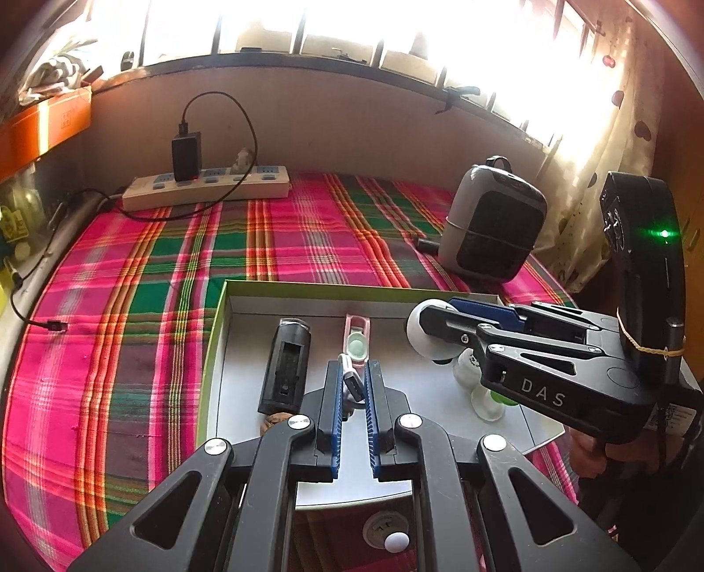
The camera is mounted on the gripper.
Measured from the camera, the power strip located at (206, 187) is 305 mm away.
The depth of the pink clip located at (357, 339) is 183 mm.
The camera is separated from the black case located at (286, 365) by 158 mm.
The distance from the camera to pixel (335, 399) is 92 mm.
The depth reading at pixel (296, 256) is 270 mm.
